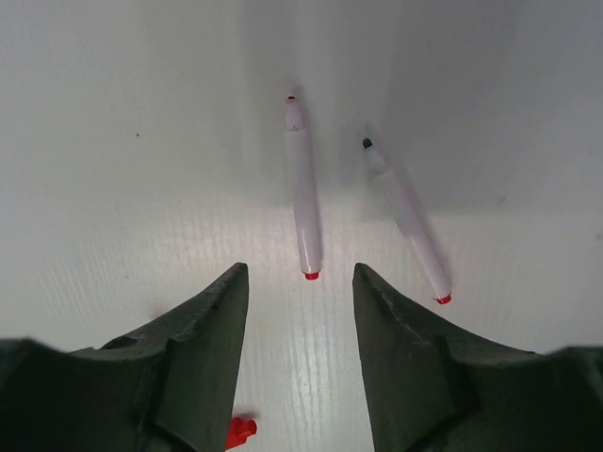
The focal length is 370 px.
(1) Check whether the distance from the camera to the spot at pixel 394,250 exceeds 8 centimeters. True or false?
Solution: true
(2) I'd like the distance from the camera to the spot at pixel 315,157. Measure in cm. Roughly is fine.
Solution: 16 centimeters
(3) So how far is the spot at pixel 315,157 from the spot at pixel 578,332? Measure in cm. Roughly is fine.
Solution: 15 centimeters
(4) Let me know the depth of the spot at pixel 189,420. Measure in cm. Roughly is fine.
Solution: 7 centimeters
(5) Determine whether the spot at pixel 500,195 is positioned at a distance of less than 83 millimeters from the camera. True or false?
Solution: false
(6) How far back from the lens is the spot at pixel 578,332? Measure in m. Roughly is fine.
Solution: 0.18 meters
